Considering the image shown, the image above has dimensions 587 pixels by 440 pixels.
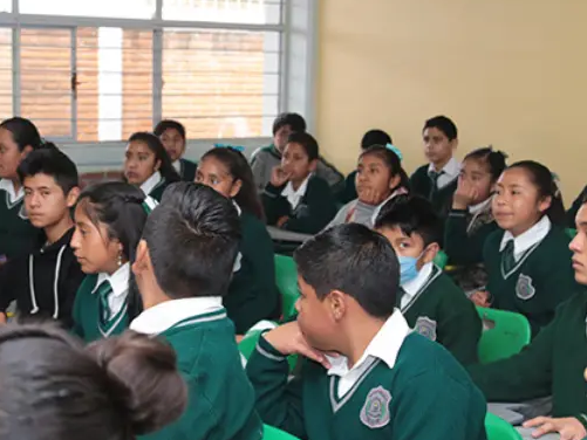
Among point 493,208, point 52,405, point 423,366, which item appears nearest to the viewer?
point 52,405

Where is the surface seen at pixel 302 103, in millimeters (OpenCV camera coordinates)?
(61, -853, 8688)

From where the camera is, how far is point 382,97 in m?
8.27

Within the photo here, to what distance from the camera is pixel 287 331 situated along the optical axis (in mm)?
2610

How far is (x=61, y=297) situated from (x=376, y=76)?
15.1 ft

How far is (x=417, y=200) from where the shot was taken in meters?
3.87

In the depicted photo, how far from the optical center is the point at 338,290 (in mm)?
2357

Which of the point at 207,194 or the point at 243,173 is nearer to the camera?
the point at 207,194

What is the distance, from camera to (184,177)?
690cm

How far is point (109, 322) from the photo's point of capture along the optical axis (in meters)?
3.40

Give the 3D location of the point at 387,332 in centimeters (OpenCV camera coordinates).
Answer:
(19, 23, 235)

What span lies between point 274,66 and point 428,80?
4.38 ft

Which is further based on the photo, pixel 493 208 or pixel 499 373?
pixel 493 208

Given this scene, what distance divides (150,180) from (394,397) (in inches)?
152

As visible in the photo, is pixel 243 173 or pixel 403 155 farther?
pixel 403 155

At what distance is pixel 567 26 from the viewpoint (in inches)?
283

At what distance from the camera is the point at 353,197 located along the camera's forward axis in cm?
770

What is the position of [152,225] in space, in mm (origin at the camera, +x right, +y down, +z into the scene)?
(-294, 11, 2424)

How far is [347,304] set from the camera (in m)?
2.36

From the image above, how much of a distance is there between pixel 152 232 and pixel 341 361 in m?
0.48

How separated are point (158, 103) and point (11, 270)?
3974 millimetres

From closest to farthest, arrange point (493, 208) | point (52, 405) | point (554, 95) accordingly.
point (52, 405) < point (493, 208) < point (554, 95)

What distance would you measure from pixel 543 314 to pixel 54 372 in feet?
11.7
